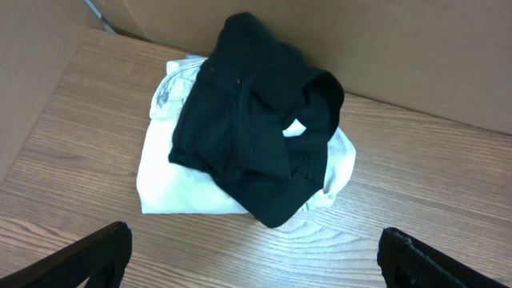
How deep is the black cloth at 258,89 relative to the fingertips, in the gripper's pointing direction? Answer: 0.260 m.
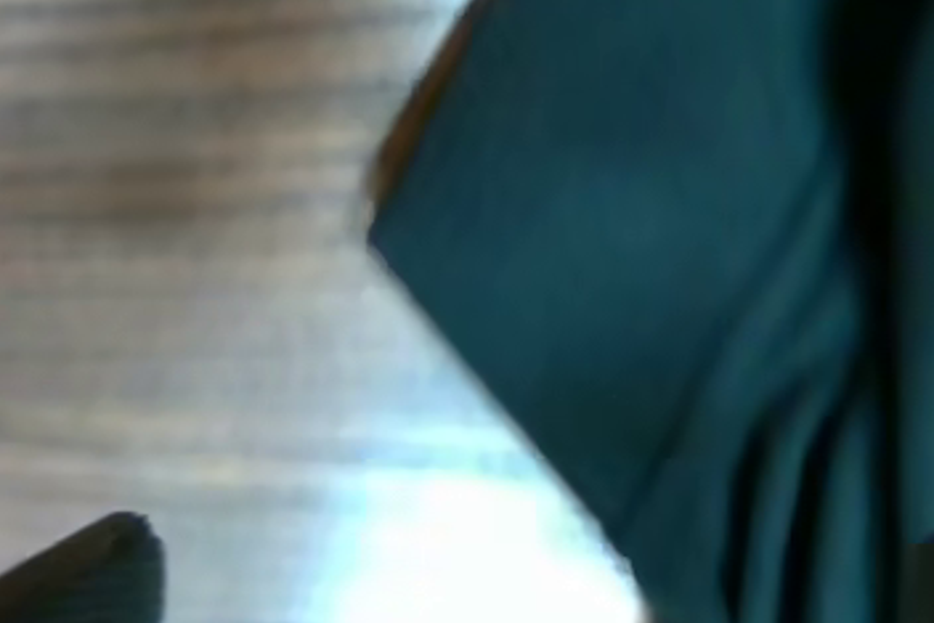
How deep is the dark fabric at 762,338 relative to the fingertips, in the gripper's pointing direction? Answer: 0.047 m.
